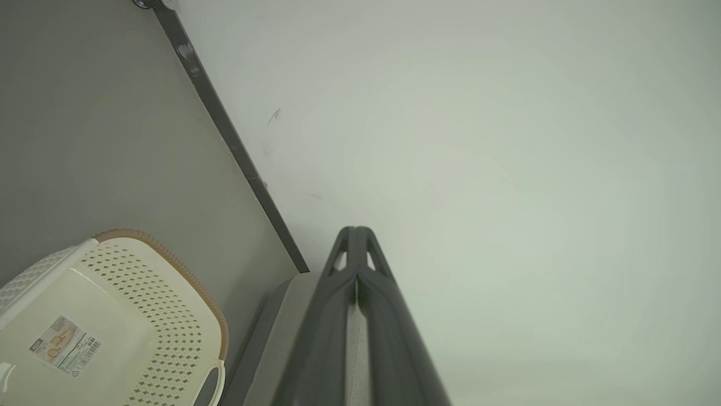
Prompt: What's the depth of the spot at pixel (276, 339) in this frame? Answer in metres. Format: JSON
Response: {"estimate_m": 0.701}

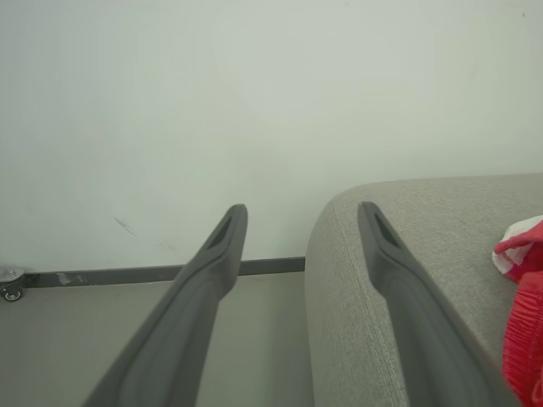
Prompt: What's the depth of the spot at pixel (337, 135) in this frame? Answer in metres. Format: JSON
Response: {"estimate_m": 0.631}

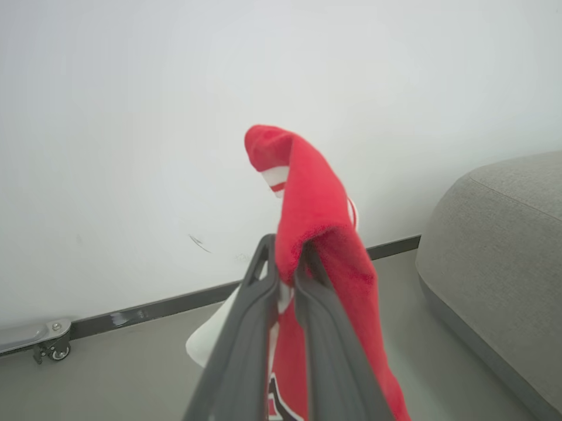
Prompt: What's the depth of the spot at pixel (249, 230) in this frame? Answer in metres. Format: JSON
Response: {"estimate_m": 0.675}

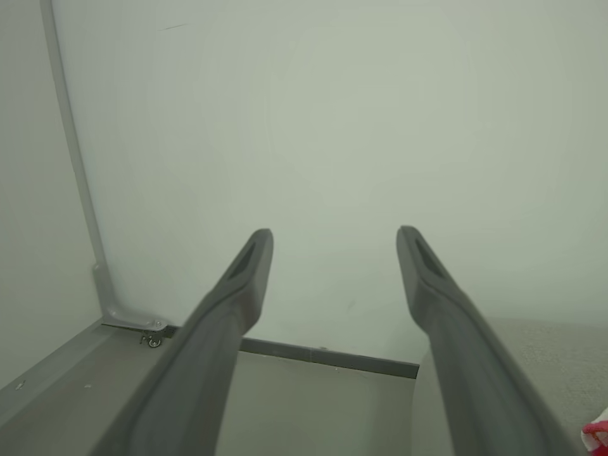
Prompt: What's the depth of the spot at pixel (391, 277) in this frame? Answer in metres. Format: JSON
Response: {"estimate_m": 0.769}

